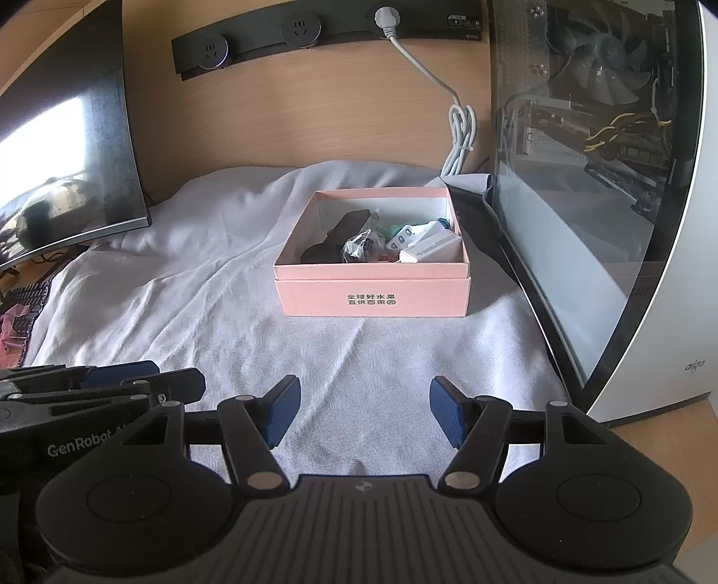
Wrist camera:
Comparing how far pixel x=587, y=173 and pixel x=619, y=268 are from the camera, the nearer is pixel x=619, y=268.
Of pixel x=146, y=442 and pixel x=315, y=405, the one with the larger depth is pixel x=315, y=405.
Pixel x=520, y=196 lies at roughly 349 mm from the camera.
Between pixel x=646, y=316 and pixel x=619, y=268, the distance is 46 mm.
